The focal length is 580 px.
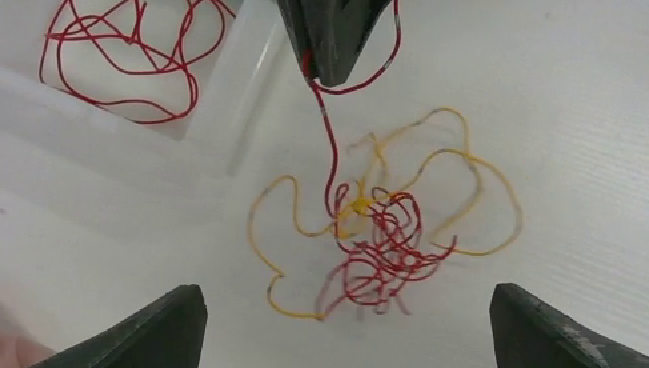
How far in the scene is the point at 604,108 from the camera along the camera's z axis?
1.031 feet

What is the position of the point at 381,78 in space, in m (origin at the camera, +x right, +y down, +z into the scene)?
(0.035, -0.063, 0.347)

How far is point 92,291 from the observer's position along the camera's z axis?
0.368 m

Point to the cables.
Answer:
(373, 228)

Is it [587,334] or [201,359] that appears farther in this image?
[201,359]

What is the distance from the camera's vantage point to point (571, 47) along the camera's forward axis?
324mm

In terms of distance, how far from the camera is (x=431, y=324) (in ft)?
1.034

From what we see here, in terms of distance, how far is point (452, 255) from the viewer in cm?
31.9

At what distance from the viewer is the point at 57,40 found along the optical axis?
0.404 m

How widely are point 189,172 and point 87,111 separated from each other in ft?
0.263

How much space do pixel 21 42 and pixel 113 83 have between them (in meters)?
0.066

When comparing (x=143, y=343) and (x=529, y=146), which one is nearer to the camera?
(x=143, y=343)

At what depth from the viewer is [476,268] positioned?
31.5 cm

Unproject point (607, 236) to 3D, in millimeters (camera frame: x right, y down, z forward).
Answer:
(153, 28, 302)

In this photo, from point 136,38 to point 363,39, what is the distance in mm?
246

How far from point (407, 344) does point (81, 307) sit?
207mm

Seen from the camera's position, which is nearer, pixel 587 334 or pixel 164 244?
pixel 587 334

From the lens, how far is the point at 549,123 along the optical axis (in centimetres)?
32.0
